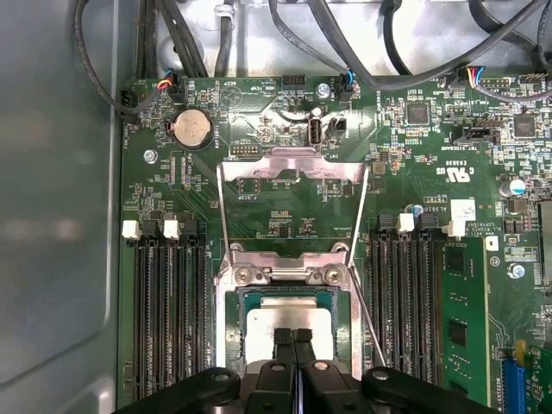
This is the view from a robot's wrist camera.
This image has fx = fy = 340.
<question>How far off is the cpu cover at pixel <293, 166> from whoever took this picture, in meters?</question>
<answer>~0.179 meters</answer>
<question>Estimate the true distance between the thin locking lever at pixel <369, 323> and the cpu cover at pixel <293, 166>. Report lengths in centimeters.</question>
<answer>~9.1 centimeters</answer>
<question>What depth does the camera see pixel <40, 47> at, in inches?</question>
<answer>~5.0 inches</answer>
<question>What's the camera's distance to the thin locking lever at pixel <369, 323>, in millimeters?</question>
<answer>~177 millimeters</answer>
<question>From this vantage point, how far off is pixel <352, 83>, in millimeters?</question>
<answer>~170 millimeters</answer>
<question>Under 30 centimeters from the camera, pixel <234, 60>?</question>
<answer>Yes</answer>
